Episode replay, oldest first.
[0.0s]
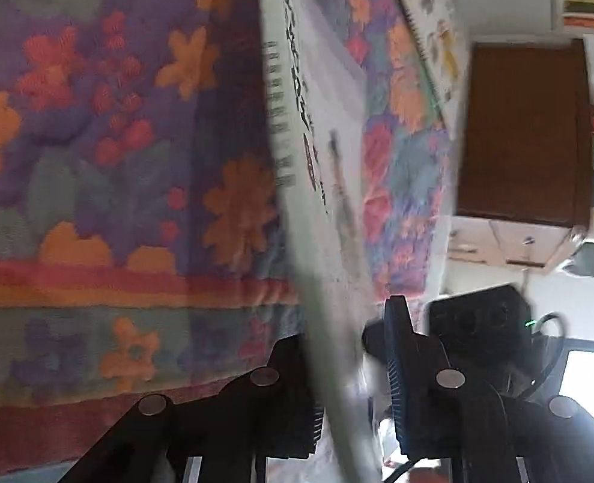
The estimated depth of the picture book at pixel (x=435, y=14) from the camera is 33.7 cm.
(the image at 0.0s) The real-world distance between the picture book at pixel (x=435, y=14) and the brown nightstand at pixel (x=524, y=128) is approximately 33.2 cm.
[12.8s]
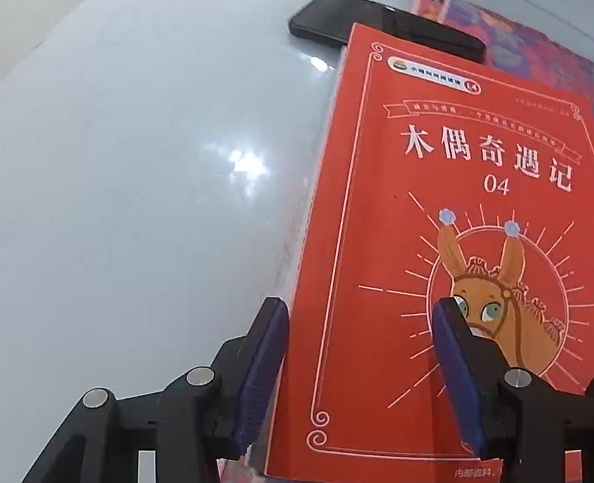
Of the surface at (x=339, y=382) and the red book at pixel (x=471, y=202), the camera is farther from the red book at pixel (x=471, y=202).
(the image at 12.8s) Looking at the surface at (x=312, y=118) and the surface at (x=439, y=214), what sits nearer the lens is the surface at (x=439, y=214).
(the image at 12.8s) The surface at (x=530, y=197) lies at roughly 14.4 cm from the camera.
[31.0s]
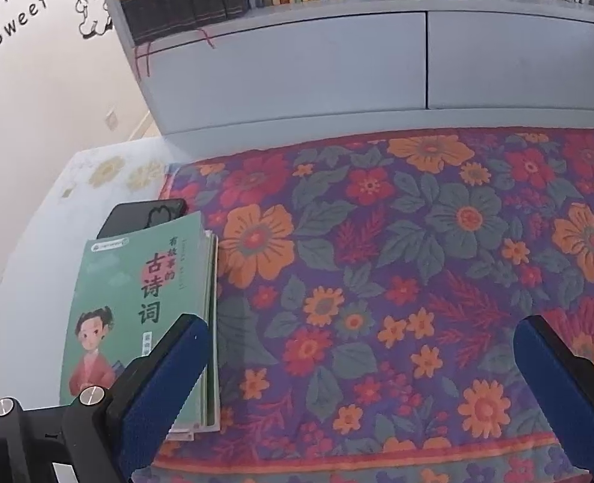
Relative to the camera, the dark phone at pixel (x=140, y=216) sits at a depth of 51.2 cm.
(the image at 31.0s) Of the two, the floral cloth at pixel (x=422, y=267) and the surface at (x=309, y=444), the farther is the floral cloth at pixel (x=422, y=267).
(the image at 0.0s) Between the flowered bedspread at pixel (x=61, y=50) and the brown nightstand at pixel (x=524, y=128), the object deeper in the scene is the brown nightstand.
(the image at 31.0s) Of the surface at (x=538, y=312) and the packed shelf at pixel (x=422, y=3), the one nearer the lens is the surface at (x=538, y=312).
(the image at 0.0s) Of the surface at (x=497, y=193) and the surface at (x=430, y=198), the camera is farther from the surface at (x=497, y=193).
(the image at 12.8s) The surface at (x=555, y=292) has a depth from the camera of 12.5 cm.
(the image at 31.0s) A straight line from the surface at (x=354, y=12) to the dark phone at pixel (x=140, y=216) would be 42.8 cm long.
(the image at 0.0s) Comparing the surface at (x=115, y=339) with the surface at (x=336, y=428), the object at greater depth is the surface at (x=115, y=339).
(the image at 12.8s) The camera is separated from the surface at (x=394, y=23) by 26.1 cm.
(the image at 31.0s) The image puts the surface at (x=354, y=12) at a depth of 45.6 cm.
